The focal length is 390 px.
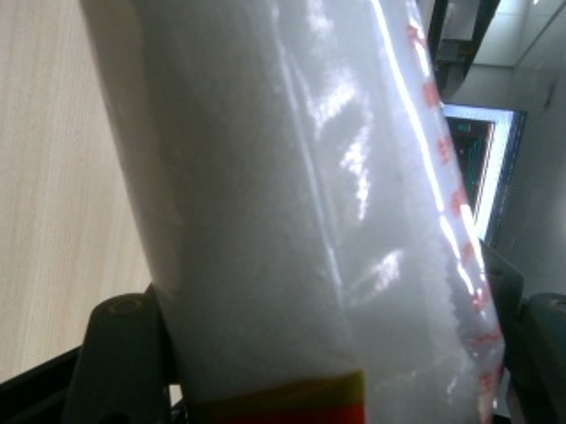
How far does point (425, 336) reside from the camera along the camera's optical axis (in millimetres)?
66

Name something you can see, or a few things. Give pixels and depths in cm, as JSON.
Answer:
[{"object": "bag", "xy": [299, 193], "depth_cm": 6.0}]

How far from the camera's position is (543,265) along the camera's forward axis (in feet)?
8.78

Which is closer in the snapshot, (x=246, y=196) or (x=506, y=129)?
(x=246, y=196)

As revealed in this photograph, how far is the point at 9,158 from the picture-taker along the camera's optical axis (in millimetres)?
175

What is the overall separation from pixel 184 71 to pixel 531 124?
11.283 ft

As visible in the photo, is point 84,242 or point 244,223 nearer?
point 244,223

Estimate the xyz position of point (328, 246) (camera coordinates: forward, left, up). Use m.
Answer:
(0.062, -0.007, -0.006)

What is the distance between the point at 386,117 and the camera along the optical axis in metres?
0.06

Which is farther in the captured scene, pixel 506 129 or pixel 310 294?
pixel 506 129

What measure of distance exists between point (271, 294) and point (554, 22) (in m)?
3.61

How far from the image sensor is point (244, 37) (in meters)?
0.06

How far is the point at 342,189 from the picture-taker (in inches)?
2.46

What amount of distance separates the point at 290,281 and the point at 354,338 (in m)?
0.01

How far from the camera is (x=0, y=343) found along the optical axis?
0.19 meters

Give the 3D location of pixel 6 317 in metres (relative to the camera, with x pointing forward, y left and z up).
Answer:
(0.190, 0.137, -0.052)

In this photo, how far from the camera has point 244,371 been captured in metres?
0.07
